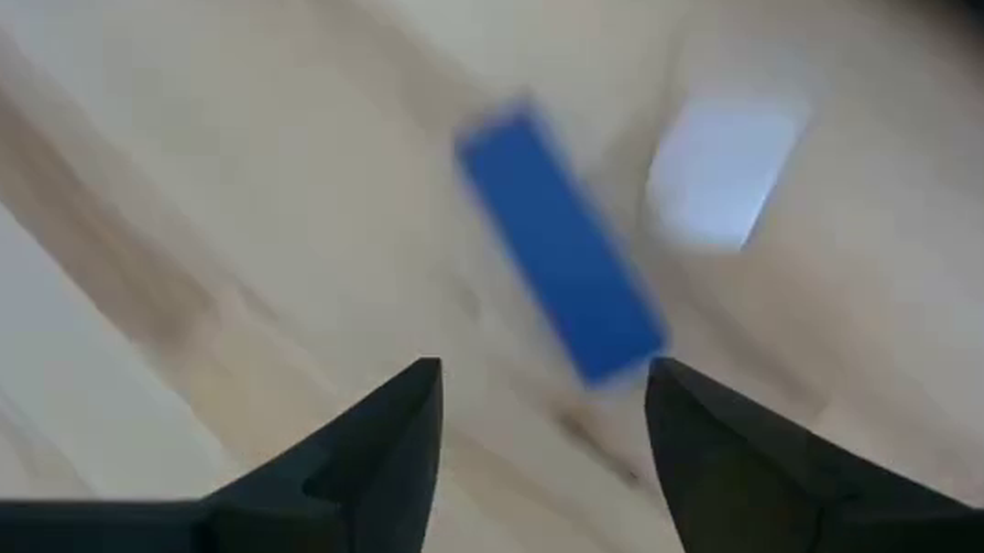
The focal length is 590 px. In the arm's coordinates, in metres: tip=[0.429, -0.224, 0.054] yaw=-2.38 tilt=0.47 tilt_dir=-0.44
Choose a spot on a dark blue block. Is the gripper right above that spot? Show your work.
Dark blue block: pixel (557, 293)
Going straight down, the gripper lands at: (565, 367)
Offset right in the image: about -0.002 m
Offset up in the image: about 0.020 m
Image right, in the arm's axes = (cos(yaw), sin(yaw)) = (cos(-2.38), sin(-2.38)) = (-0.724, -0.690)
Image up, in the arm's axes = (-sin(yaw), cos(yaw)) = (0.690, -0.724)
Move = offset right * image right + offset up * image up = -0.002 * (-0.724, -0.690) + 0.020 * (0.690, -0.724) = (0.015, -0.013) m
Goal = tip + move = (0.429, -0.224) + (0.015, -0.013) = (0.444, -0.237) m
Distance to move = sqrt(0.015^2 + (-0.013)^2) = 0.01985 m
Lined up (within 0.02 m)? 0.01985 < 0.02, so yes
